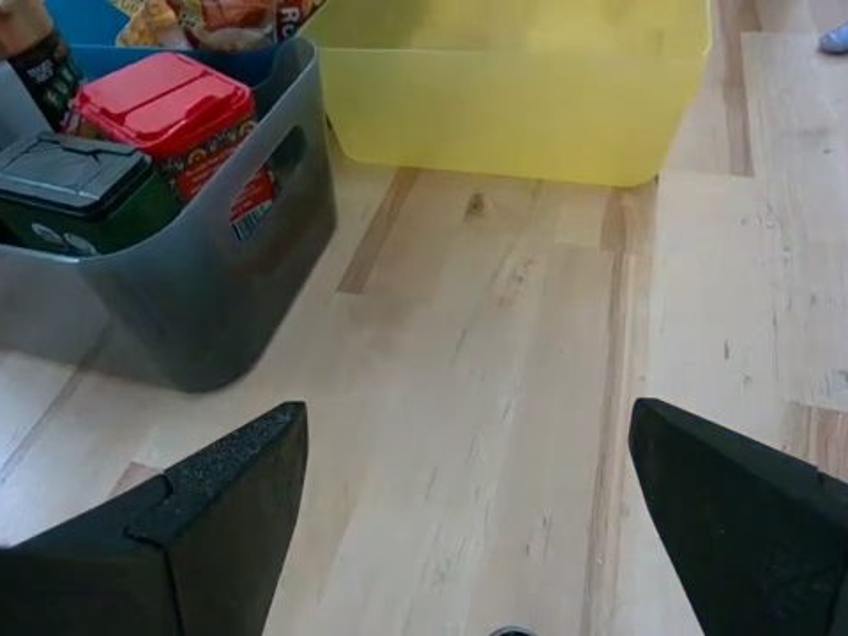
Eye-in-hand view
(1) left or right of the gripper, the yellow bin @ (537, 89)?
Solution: right
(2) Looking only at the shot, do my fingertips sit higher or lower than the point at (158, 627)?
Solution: higher
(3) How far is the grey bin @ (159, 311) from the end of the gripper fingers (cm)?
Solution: 12.2
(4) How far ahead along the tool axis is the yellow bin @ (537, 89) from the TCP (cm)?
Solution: 16.6
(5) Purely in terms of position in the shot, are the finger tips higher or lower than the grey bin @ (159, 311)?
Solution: lower
